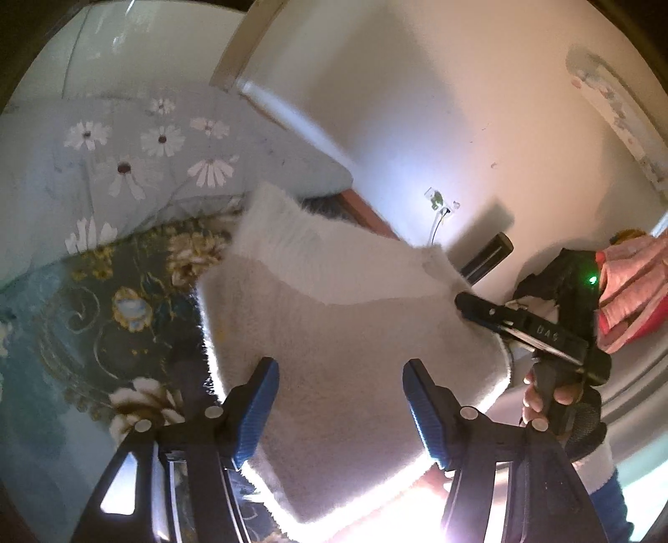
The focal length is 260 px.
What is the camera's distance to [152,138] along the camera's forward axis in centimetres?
50.3

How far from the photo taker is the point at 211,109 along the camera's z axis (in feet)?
2.508

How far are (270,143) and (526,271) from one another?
6.041ft

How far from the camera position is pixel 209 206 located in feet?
1.588

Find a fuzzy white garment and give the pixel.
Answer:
(342,334)

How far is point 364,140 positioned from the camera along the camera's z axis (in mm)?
2000

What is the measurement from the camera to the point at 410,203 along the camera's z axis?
6.464 ft

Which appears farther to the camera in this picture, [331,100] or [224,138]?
[331,100]

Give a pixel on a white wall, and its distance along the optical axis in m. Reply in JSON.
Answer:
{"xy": [418, 105], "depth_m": 1.572}

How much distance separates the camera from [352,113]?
6.412ft

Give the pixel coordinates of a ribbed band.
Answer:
(292, 242)

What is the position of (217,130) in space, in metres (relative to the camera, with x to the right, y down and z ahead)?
(-0.402, -0.539, 0.675)

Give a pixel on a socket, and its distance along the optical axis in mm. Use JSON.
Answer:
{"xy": [436, 201], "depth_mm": 1819}

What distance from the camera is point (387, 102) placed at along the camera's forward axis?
5.637ft

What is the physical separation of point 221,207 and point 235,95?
1018 millimetres

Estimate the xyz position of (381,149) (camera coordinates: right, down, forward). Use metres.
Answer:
(0.381, -1.206, 1.937)

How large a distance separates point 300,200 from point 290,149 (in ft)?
0.802

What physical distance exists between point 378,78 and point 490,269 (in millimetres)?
1842

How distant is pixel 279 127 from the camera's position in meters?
0.908

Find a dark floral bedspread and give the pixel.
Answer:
(105,318)

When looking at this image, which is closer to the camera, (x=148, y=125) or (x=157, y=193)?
(x=157, y=193)

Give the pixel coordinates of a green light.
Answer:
[592, 279]

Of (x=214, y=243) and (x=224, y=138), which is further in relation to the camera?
(x=224, y=138)
